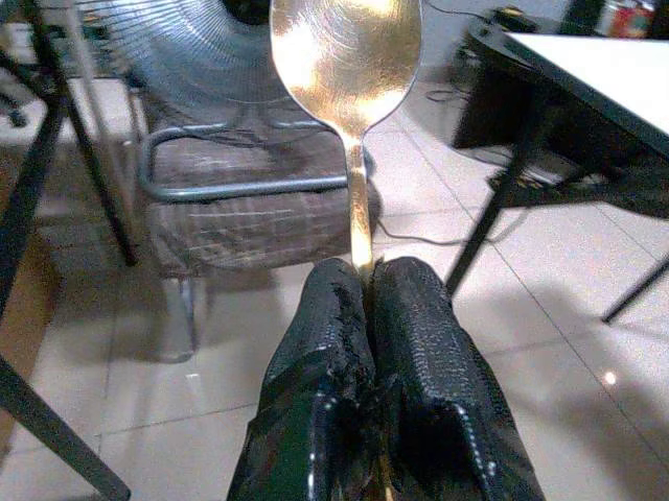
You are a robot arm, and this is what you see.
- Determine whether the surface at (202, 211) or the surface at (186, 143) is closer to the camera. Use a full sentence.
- Of the surface at (202, 211) and the surface at (186, 143), the camera is closer to the surface at (202, 211).
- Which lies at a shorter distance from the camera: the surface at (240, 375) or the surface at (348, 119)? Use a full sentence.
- The surface at (240, 375) and the surface at (348, 119) differ in depth, and the closer of them is the surface at (348, 119).
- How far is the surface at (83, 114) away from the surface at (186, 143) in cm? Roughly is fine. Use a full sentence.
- From the surface at (83, 114) to the surface at (186, 143) it is 22 cm.
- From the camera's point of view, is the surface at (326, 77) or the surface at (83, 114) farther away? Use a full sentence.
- Of the pair the surface at (83, 114) and the surface at (326, 77), the one farther out is the surface at (83, 114).
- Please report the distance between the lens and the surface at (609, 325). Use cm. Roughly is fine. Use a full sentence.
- The range from the camera to the surface at (609, 325) is 108 cm.
